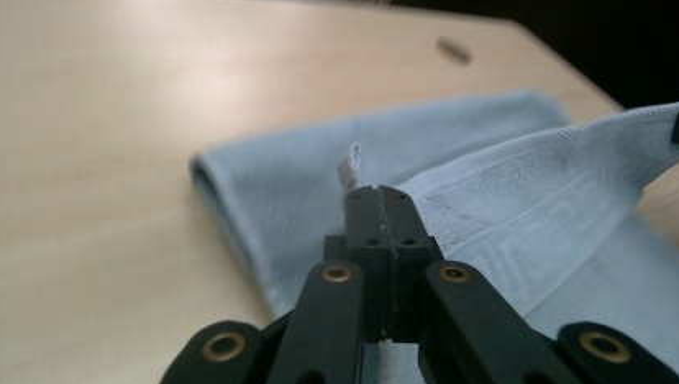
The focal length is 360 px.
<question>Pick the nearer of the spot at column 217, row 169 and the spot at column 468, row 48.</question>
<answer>the spot at column 217, row 169</answer>
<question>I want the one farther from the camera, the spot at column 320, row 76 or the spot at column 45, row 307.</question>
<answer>the spot at column 320, row 76</answer>
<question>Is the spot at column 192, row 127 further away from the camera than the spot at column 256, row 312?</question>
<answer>yep</answer>
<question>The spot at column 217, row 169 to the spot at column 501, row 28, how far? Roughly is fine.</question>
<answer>roughly 55 centimetres</answer>
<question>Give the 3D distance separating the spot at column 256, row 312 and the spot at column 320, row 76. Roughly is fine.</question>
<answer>roughly 21 centimetres</answer>
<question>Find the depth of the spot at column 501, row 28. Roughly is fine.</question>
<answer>roughly 56 centimetres</answer>
